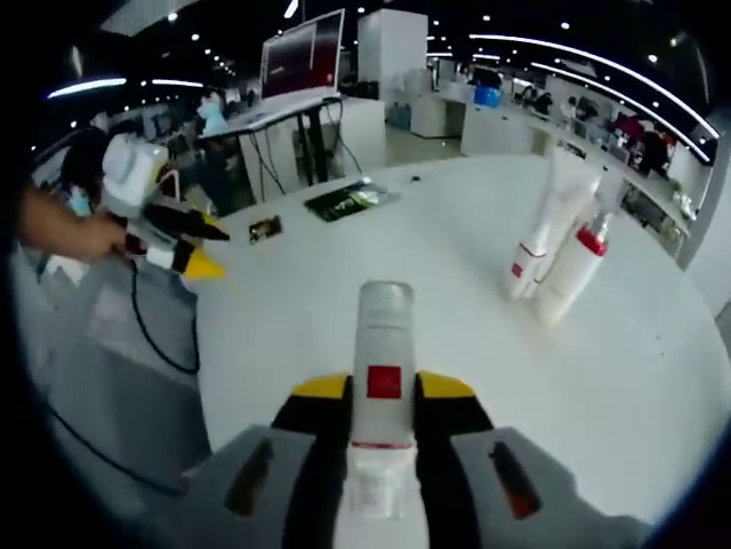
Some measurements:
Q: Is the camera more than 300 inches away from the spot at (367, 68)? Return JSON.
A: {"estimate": false}
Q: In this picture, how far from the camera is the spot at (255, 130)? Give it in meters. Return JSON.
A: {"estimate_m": 0.338}
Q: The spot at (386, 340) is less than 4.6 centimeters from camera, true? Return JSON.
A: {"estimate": false}
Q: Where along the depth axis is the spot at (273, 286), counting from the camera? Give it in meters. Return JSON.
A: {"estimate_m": 0.293}
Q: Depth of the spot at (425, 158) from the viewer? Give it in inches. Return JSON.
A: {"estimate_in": 104.0}
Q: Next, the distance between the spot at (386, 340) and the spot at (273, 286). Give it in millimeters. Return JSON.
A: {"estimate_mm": 240}
